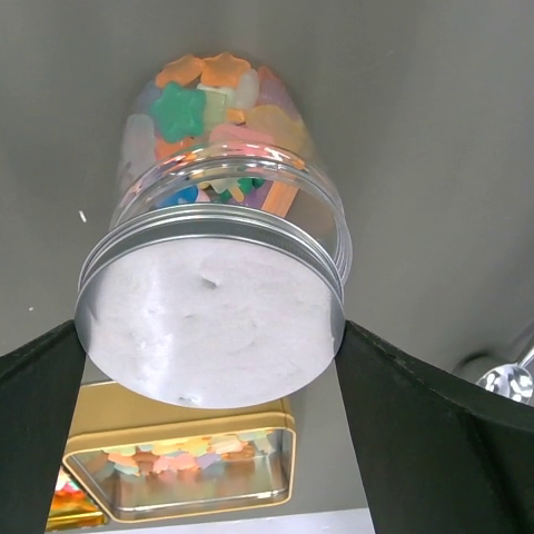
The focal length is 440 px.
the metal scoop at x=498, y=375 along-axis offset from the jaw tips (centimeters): 8
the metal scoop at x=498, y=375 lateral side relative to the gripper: right
